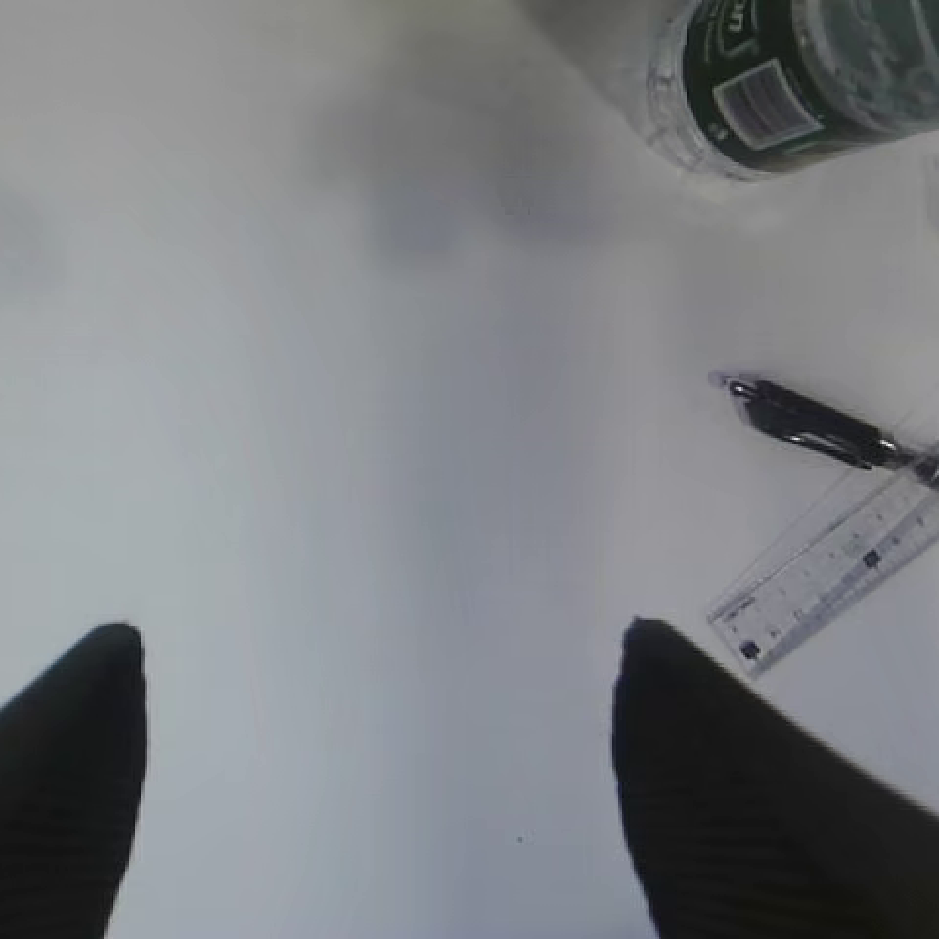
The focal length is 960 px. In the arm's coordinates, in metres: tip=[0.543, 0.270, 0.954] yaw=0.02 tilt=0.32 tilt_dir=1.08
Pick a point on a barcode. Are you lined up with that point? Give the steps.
Barcode: at (760, 102)
Going straight down, the gripper lands at: (280, 483)
Offset right in the image ≈ 0.119 m
Offset up in the image ≈ 0.106 m
Image right, in the arm's axes = (cos(yaw), sin(yaw)) = (cos(0.02), sin(0.02)) = (1.000, 0.020)
Image up, in the arm's axes = (-sin(yaw), cos(yaw)) = (-0.020, 1.000)
Move = offset right · image right + offset up · image up = 0.119 · (1.000, 0.020) + 0.106 · (-0.020, 1.000) = (0.117, 0.108) m
Goal = tip + move = (0.543, 0.270) + (0.117, 0.108) = (0.660, 0.378) m
Distance to move = √(0.117² + 0.108²) = 0.159 m
Lined up (within 0.02 m)? 0.159 ≥ 0.02, so no
